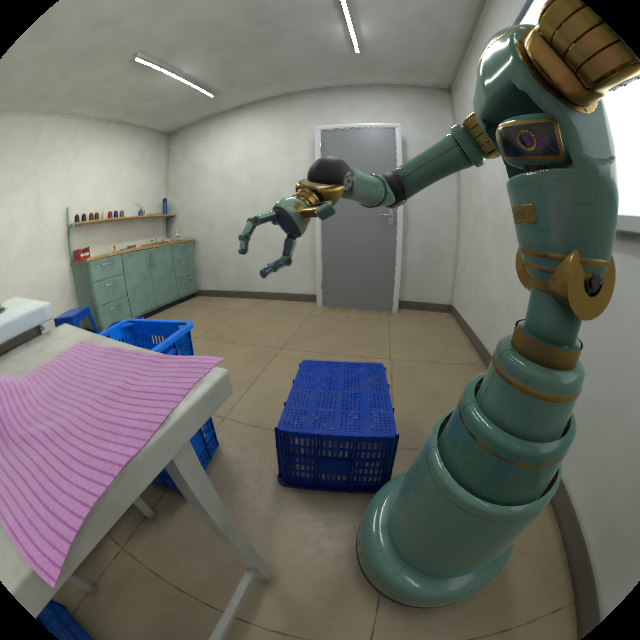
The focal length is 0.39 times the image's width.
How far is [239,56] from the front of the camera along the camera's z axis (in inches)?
50.56

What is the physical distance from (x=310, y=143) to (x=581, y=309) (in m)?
2.968

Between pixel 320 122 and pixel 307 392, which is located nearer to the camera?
pixel 307 392

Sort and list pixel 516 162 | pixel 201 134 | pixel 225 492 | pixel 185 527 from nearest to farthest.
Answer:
pixel 516 162, pixel 185 527, pixel 225 492, pixel 201 134

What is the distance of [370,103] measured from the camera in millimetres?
1994

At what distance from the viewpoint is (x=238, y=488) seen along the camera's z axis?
2.417 ft

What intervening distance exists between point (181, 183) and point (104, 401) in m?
3.863

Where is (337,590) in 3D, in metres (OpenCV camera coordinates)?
(0.048, 0.745, 0.390)

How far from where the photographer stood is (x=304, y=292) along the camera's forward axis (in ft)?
9.775

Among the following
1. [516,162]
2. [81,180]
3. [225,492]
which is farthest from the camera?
[81,180]

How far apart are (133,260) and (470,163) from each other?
9.834ft

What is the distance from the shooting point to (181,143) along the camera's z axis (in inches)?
104.57

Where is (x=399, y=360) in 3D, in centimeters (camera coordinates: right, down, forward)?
(54.8, 27.9, 164.1)

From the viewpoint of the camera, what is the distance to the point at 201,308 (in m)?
2.832

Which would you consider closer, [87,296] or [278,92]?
[87,296]

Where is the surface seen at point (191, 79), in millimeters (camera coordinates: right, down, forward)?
(-1333, -2495, 1456)

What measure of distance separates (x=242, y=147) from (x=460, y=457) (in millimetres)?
3475

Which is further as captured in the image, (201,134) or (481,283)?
(201,134)

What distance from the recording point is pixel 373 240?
2.412 metres

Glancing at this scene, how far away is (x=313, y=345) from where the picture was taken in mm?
1886

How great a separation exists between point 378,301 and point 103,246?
340.6cm

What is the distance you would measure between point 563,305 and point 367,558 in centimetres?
66.6

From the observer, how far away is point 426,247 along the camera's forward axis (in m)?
2.435
